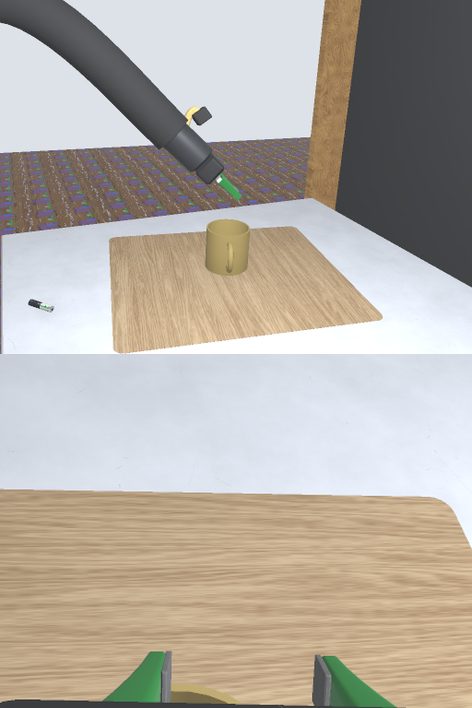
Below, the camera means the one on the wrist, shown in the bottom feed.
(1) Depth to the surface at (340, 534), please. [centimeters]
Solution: 38.4 cm.
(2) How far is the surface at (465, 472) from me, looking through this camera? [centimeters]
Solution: 45.1 cm.
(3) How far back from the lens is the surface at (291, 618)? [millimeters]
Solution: 335 mm.
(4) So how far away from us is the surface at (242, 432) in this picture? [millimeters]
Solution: 434 mm.
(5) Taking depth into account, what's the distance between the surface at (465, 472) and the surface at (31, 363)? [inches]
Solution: 13.8 in.
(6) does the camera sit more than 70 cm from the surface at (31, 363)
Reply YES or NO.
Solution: NO.
